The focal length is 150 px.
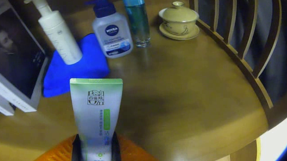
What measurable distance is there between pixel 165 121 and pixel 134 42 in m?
0.182

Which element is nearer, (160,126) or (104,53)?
(160,126)

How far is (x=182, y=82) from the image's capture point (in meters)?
0.233

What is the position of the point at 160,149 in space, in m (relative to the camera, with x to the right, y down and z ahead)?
(0.028, 0.100, 0.167)

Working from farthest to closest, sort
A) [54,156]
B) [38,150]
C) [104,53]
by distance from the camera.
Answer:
[104,53]
[38,150]
[54,156]

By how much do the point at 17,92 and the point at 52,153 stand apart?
6.43 inches

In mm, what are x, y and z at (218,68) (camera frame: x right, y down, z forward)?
(142, -23, 242)

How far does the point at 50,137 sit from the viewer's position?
181 millimetres

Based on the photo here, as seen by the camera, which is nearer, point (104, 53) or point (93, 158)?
point (93, 158)

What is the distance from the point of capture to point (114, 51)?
0.871 feet

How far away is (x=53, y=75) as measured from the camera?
237 mm

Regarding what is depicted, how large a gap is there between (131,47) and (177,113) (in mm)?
164

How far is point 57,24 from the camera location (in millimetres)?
201

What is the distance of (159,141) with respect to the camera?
17.6 centimetres

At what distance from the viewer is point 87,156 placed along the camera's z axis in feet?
0.368

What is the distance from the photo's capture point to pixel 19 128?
0.611 ft

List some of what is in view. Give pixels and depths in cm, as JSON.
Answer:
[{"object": "dark blue pump", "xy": [103, 8], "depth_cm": 19.4}, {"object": "wooden countertop", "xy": [188, 108], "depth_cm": 20.2}, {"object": "white pump bottle", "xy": [55, 29], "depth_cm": 20.3}, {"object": "saucer", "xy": [179, 37], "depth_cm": 28.3}, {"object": "blue cloth", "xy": [77, 70], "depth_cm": 24.2}]

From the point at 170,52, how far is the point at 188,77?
0.238ft
